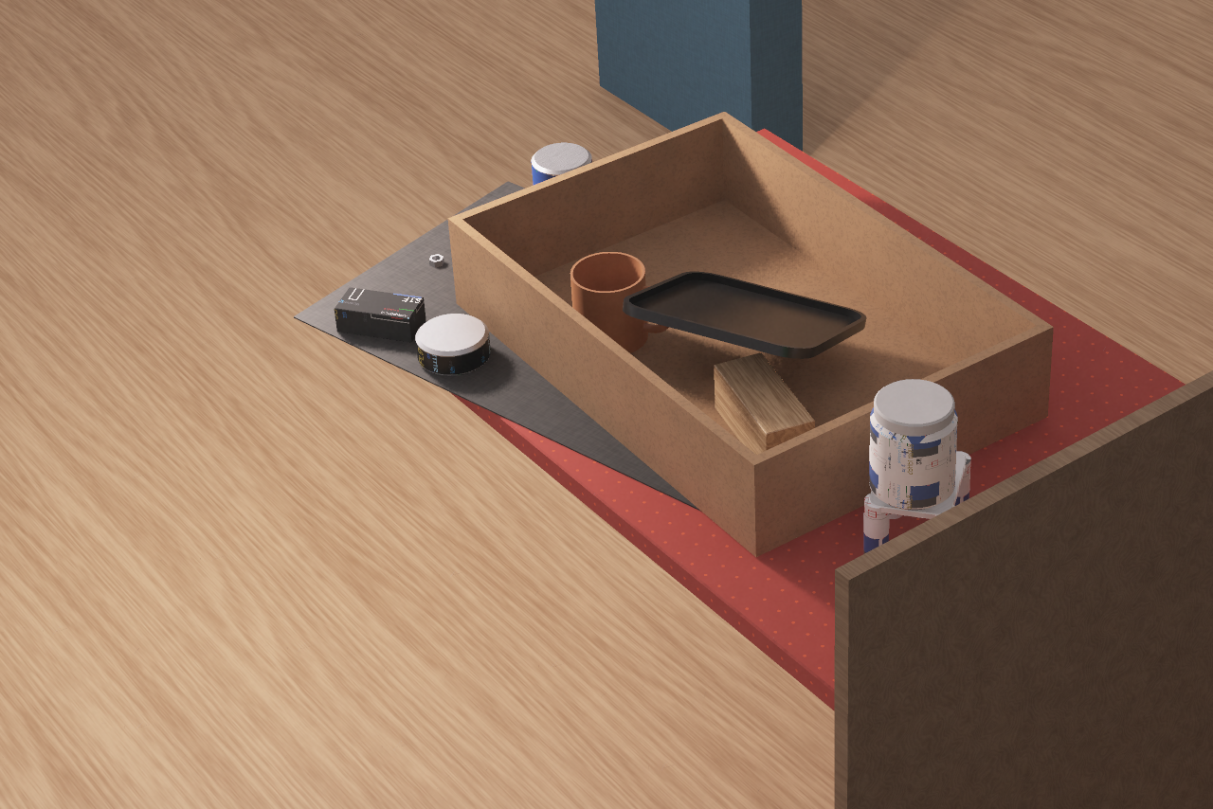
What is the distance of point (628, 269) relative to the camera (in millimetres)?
2957

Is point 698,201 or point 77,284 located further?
point 77,284

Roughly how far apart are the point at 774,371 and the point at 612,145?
7.528 ft

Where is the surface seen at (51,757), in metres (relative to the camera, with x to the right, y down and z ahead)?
(-0.804, 0.512, 3.695)

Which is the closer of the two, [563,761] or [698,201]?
[698,201]

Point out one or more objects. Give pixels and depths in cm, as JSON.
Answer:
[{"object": "block", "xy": [758, 404], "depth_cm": 274.8}, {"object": "can", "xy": [453, 345], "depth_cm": 291.8}]

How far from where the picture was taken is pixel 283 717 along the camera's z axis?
3738 millimetres

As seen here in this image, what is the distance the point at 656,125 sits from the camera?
200.31 inches

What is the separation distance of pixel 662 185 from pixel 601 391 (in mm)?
424

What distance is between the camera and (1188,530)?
2.659 m

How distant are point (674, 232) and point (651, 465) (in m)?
0.475

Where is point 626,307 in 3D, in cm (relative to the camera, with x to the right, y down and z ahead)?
(2.2, -10.6, 279.1)

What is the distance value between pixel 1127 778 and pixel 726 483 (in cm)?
59.3

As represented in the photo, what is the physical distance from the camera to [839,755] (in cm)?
249.1

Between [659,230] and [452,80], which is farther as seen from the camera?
[452,80]

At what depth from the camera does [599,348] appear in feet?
9.079

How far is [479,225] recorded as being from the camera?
9.833ft

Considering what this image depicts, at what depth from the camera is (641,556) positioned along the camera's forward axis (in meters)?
3.997
